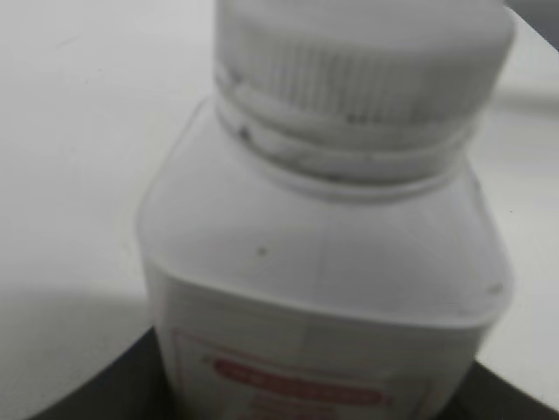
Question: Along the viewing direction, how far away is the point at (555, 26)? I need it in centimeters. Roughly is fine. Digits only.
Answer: 62

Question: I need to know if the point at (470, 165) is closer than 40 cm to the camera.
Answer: Yep.

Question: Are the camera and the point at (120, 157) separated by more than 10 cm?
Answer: Yep.

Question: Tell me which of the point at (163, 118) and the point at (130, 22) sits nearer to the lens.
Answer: point at (163, 118)

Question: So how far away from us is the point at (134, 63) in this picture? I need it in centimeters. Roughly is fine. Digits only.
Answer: 31

